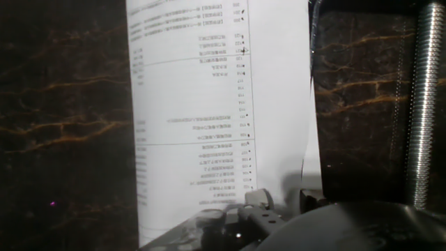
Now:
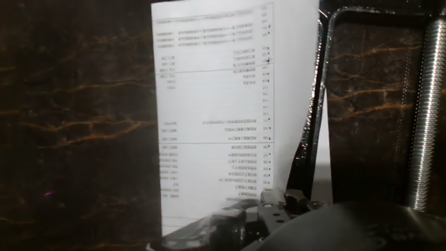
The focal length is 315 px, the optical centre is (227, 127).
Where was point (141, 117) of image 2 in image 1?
[114, 117]
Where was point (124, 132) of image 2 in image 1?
[97, 134]
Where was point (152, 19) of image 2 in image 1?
[127, 11]
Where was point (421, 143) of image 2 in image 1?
[418, 137]
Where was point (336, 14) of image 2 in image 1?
[321, 0]
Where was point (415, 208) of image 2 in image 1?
[414, 209]
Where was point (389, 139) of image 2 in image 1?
[384, 135]
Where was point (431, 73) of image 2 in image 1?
[425, 61]
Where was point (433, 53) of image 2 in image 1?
[428, 39]
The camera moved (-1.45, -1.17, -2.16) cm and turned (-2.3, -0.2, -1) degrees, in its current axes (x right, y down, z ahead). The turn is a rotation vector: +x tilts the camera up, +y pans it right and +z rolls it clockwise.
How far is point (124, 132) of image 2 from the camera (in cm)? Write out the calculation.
Match in image 1: (97, 134)
Lens distortion: small
With the camera's turn undone = (97, 134) rotated by (2.3, 0.2, 1) degrees = (98, 119)
Disparity in x = 98 - 124 = -26 px
Pixels from centre = 98 - 227 = -129 px
Depth = (focal length · move right - pixels from centre · move ahead) / disparity = (315 · (-1.45) - (-129) · (-2.16)) / (-26) = (-456.75 - 278.64) / (-26) = -735.39 / (-26) = 28.3 cm
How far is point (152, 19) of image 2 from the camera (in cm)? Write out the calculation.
Match in image 1: (127, 11)
Lens distortion: small
With the camera's turn undone = (127, 11) rotated by (2.3, 0.2, 1) degrees = (129, -5)
Disparity in y = -5 - 19 = -24 px
Pixels from centre = -5 - 127 = -132 px
Depth = (focal length · move down - pixels from centre · move ahead) / disparity = (315 · (-1.17) - (-132) · (-2.16)) / (-24) = (-368.55 - 285.12) / (-24) = -653.67 / (-24) = 27.2 cm
